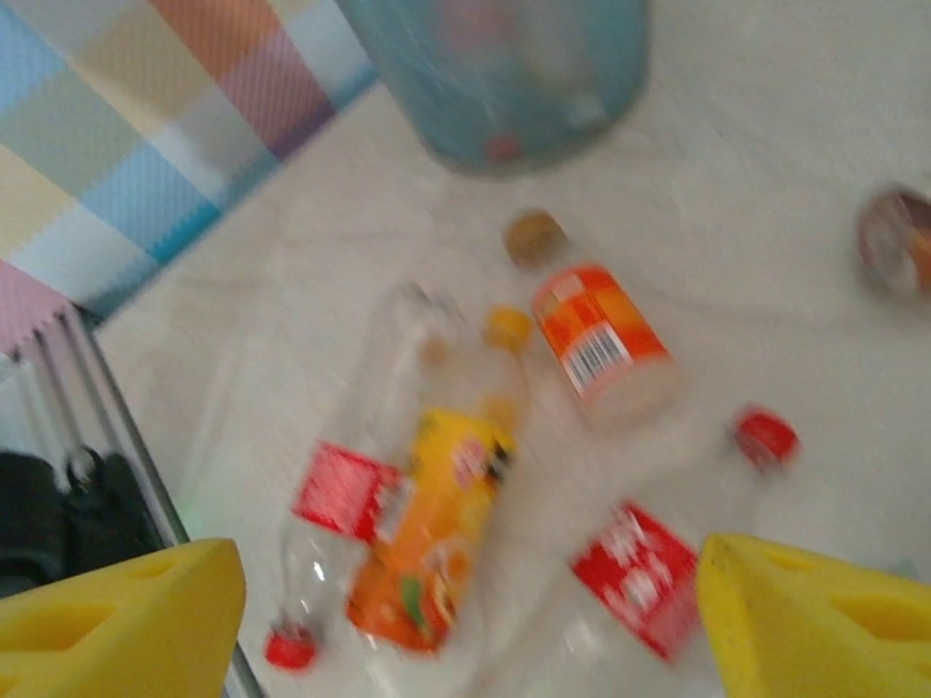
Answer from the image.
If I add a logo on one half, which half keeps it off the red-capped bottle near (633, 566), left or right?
left

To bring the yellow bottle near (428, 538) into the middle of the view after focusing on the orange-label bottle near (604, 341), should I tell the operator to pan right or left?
left

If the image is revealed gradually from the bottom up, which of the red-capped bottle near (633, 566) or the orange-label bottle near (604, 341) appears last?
the orange-label bottle

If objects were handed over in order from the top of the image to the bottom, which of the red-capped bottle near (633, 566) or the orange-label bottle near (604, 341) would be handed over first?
the orange-label bottle

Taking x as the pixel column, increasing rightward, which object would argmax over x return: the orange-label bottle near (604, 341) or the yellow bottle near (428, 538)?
the orange-label bottle

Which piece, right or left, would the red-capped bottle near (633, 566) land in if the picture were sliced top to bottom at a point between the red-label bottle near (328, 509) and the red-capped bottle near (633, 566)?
right

